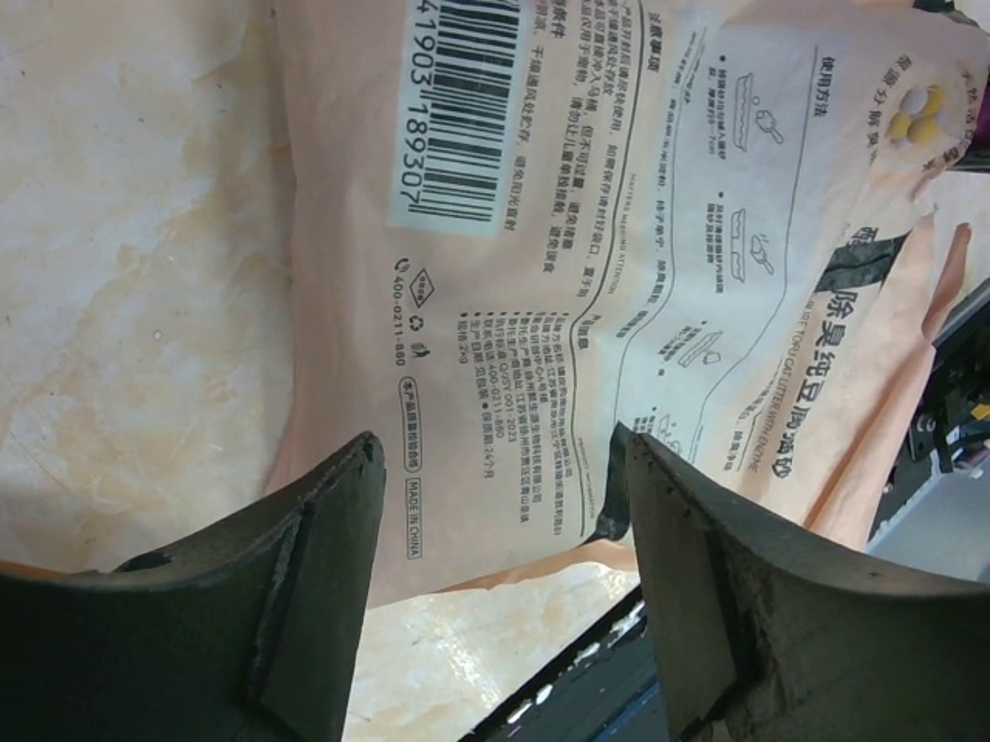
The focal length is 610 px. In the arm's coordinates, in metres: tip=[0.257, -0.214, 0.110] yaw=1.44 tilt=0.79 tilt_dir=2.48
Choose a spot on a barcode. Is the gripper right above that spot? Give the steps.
Barcode: at (455, 115)
Where the gripper would land: (449, 411)
Offset right in the picture ≈ 0.000 m
Offset up in the picture ≈ 0.083 m
Picture right, in the arm's axes = (cos(yaw), sin(yaw)) = (cos(1.44), sin(1.44)) = (0.130, 0.991)
Picture up, in the arm's axes = (-sin(yaw), cos(yaw)) = (-0.991, 0.130)
Move = offset right × picture right + offset up × picture up = 0.000 × (0.130, 0.991) + 0.083 × (-0.991, 0.130) = (-0.082, 0.011) m
New position = tip + move = (0.257, -0.214) + (-0.082, 0.011) = (0.175, -0.203) m
Distance to move = √((-0.082)² + 0.011²) = 0.083 m
Lined up (within 0.02 m)? 0.083 ≥ 0.02, so no
